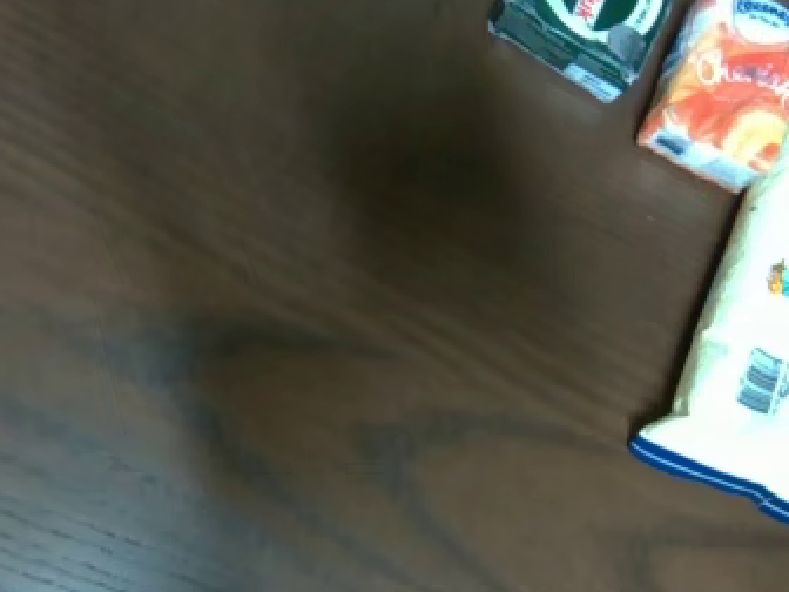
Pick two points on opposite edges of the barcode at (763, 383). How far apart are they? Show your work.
True size ~ 2.2 cm
Opposite edges: (756, 409), (772, 355)
Size in the image = sqrt((772 - 756)**2 + (409 - 355)**2) = 56 px
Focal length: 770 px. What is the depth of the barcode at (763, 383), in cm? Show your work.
Depth = focal length * true size / size in the image = 770 * 2.2 / 56 = 30.3 cm
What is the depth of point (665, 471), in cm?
31.2
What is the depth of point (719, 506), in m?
0.32
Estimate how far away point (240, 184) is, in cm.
28.0
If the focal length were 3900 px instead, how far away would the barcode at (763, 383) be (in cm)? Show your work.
Depth = focal length * true size / size in the image = 3900 * 2.2 / 56 = 153.2 cm
